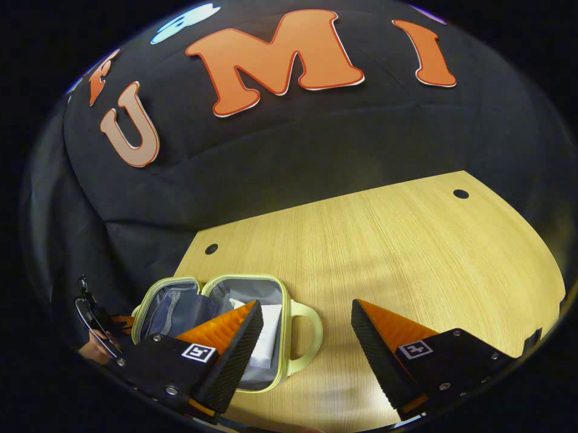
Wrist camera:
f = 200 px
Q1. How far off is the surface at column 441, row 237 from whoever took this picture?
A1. Looks like 34.3cm.

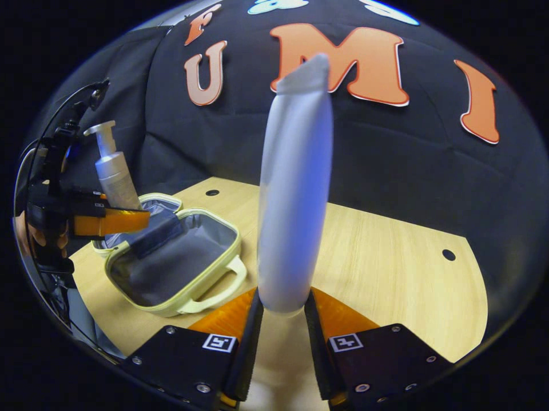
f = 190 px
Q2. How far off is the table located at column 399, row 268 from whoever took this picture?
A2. Looks like 32.1cm.

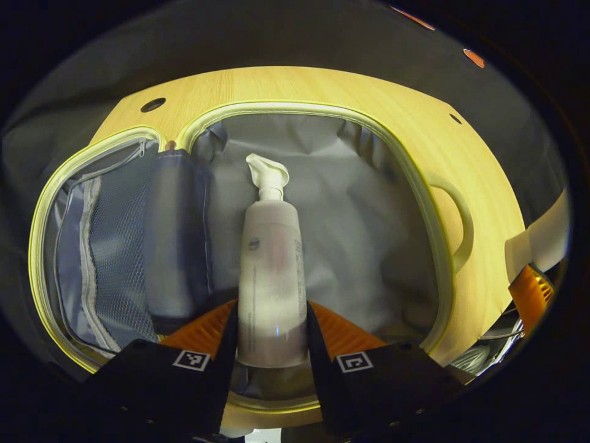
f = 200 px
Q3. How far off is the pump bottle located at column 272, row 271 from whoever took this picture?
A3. Looks like 12.3cm.

